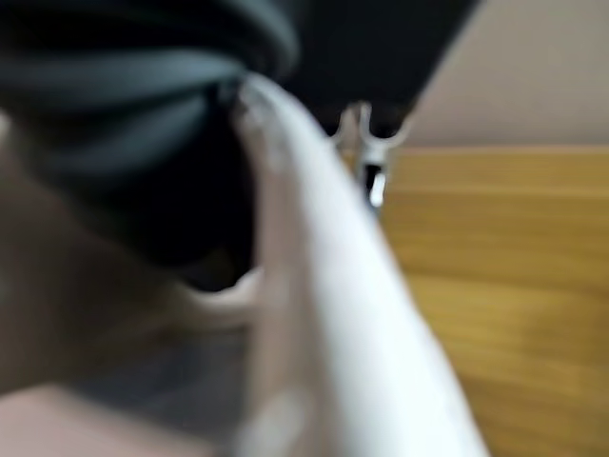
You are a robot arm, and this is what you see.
Between point (319, 160) and point (21, 381), the one more in the foreground is point (319, 160).
Measured point to point, point (100, 168) and point (335, 48) are 5 centimeters apart.
Measured from the camera, point (100, 168) is 5 centimeters away.
As the crow flies, point (197, 407) to point (103, 237) is 7 centimeters.
Compared with point (335, 48), point (197, 407) is farther from the lens by 4 centimeters.
The photo places point (103, 237) at a depth of 7 centimeters.
